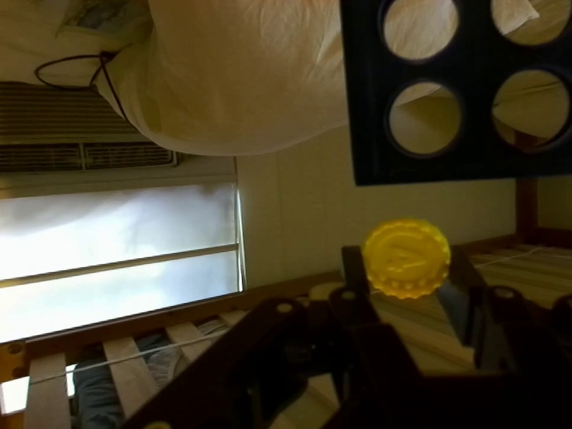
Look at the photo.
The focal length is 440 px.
Question: How far from the camera would you say the yellow chip at (406, 258) is in inches? No need to be exact.
Answer: 6

Question: What's the depth of point (113, 98) in this frame in inches? No need to be exact.
Answer: 30

Question: Say the depth of point (421, 139). I need it in inches. No need to be exact.
Answer: 60

